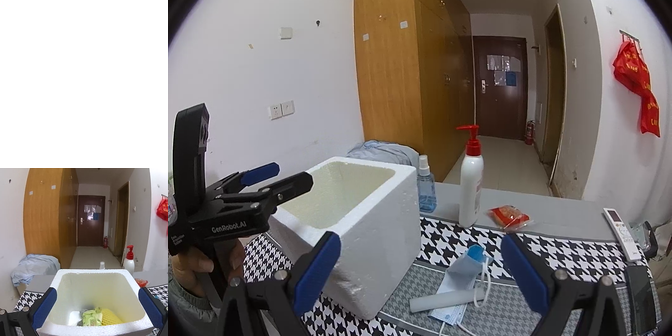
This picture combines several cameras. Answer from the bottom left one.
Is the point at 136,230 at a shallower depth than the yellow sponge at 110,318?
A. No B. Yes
A
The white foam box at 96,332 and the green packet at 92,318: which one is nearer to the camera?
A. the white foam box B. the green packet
A
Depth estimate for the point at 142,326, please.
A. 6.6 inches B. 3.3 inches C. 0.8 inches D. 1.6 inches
B
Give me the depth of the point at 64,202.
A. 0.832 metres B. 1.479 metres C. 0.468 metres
B
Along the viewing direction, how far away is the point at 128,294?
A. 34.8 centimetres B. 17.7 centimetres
B
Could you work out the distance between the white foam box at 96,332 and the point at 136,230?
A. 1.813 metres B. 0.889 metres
A
